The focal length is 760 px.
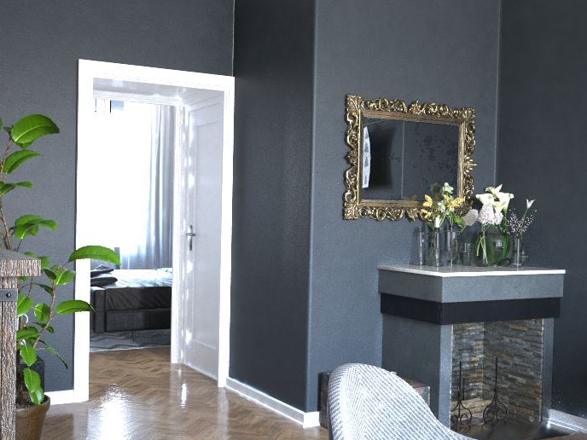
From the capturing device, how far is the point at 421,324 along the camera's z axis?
4.53 meters

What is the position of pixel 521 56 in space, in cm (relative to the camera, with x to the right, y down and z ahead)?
(153, -109, 515)

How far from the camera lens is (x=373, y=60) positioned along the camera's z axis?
15.7 feet

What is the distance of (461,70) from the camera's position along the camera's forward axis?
5154 mm

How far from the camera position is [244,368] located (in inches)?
209

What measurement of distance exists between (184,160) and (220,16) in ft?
4.41

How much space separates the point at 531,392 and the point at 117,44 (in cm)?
356

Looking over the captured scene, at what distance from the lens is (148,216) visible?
9.97 m

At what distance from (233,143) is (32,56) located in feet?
4.93

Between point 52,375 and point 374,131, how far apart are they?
2.63m

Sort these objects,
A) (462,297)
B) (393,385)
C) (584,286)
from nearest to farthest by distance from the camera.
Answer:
(393,385)
(462,297)
(584,286)

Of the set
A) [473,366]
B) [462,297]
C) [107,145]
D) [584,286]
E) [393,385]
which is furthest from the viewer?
[107,145]

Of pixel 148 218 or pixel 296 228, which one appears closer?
pixel 296 228

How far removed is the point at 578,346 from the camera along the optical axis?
4707 mm

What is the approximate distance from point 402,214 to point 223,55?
1.79m

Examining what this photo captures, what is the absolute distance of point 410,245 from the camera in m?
4.97

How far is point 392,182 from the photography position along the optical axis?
4.86m

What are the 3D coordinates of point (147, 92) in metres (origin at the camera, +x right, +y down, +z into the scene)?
(-1.17, -1.02, 6.01)

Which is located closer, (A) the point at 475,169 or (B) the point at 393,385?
(B) the point at 393,385

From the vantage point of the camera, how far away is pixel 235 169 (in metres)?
5.49

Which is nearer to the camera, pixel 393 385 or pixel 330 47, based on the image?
pixel 393 385

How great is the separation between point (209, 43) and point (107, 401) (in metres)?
2.61

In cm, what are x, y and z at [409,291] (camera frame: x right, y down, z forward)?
(69, 43, 458)
